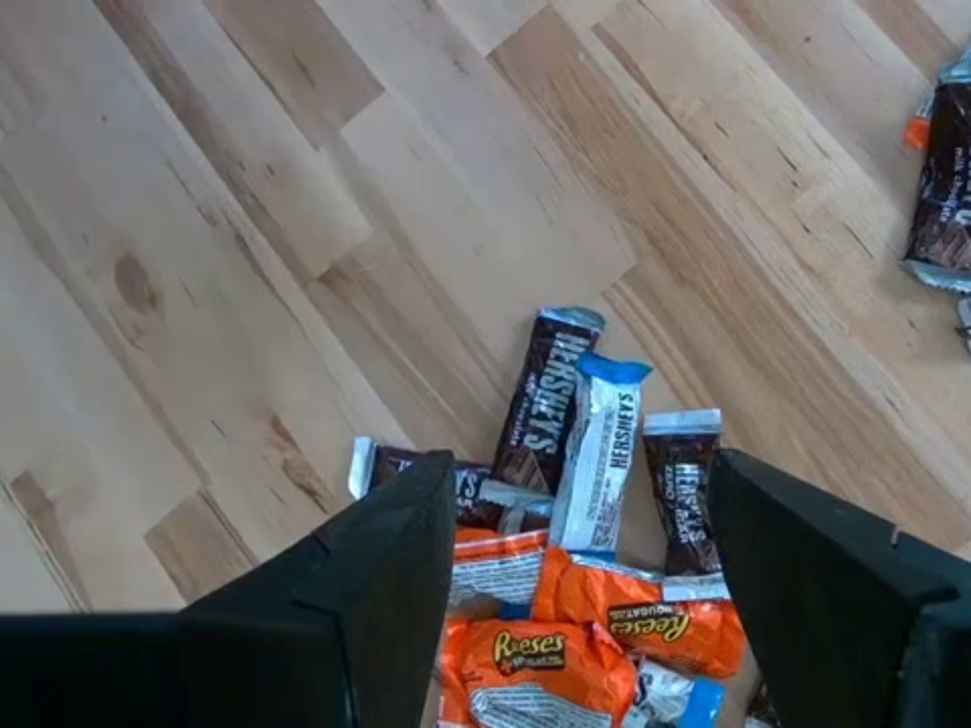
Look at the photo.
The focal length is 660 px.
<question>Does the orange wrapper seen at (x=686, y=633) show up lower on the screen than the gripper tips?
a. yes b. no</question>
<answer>a</answer>
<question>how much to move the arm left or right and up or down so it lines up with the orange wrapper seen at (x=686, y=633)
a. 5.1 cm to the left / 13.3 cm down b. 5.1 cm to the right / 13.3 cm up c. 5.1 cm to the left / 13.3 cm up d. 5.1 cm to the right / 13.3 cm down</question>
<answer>d</answer>
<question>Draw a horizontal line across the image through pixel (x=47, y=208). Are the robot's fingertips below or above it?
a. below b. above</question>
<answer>a</answer>
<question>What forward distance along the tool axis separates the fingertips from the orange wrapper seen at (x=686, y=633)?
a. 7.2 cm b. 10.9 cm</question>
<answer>b</answer>
